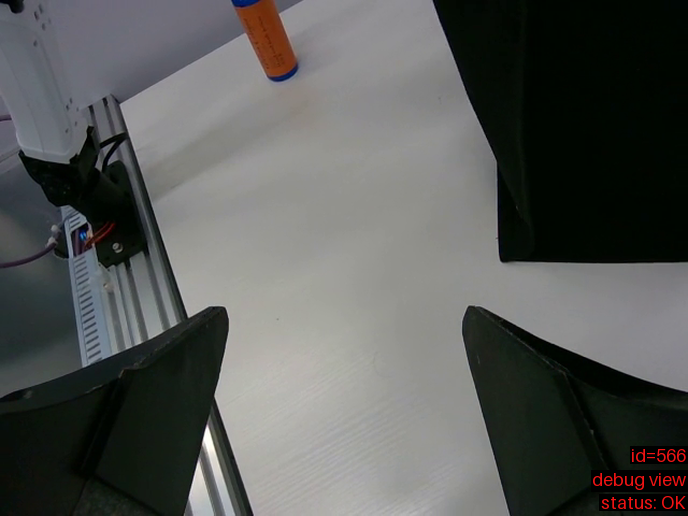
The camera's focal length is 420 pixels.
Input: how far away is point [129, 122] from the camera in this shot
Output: 73cm
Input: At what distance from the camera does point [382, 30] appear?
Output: 68cm
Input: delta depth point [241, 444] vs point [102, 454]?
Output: 34cm
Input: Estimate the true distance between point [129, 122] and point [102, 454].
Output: 79cm
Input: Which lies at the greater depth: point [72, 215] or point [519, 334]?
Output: point [72, 215]
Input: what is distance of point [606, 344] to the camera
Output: 38cm
